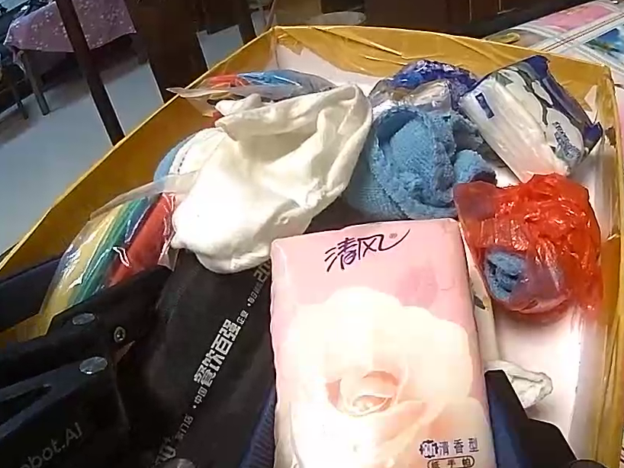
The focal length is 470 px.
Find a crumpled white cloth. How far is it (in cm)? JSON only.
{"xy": [279, 174], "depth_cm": 15.4}
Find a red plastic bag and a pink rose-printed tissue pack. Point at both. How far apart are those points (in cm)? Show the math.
Red plastic bag: pixel (538, 235), depth ≈ 14.9 cm
Pink rose-printed tissue pack: pixel (378, 365), depth ≈ 10.6 cm
Difference in the image plane ≈ 6.2 cm
Depth difference = 14.9 - 10.6 = 4.3 cm
Straight-line distance = √(difference in the image plane² + depth difference²) = √(6.2² + 4.3²) = 7.5 cm
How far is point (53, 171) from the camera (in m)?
2.04
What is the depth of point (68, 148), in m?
2.20
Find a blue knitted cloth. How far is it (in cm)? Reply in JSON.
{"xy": [416, 167], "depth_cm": 16.3}
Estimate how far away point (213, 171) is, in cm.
15.5
